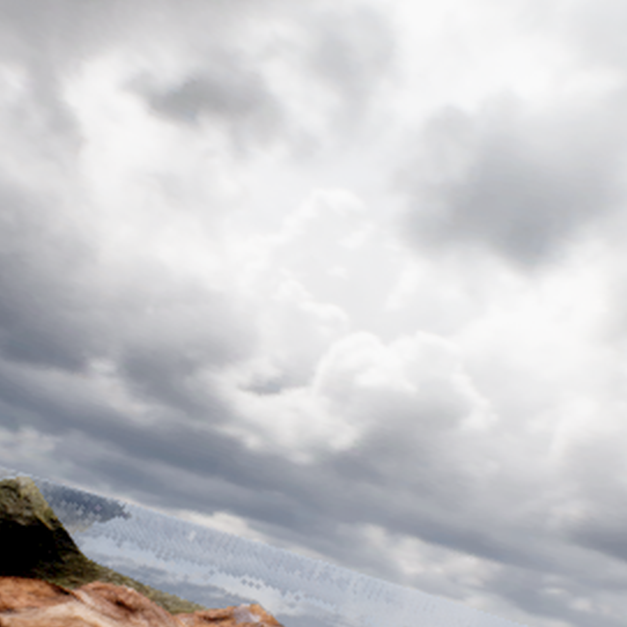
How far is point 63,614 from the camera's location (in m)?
16.4

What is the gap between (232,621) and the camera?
84.0 feet

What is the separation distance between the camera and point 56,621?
1577cm

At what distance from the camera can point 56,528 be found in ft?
110

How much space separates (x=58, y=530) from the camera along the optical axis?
1318 inches

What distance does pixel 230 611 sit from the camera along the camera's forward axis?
2704cm
